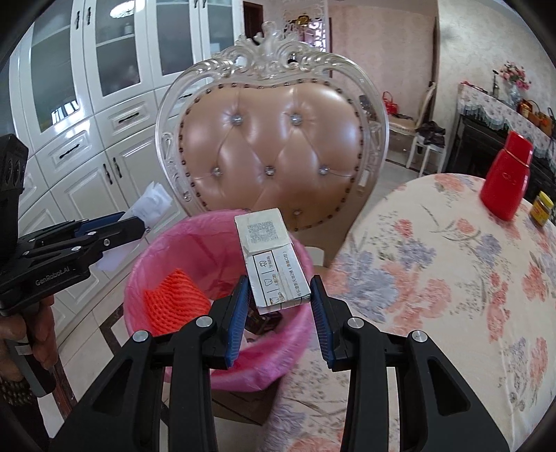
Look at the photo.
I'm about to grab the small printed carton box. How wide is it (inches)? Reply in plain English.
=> The true width of the small printed carton box is 1.2in.
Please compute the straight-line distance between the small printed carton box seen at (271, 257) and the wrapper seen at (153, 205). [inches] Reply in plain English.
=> From the small printed carton box to the wrapper it is 4.4in.
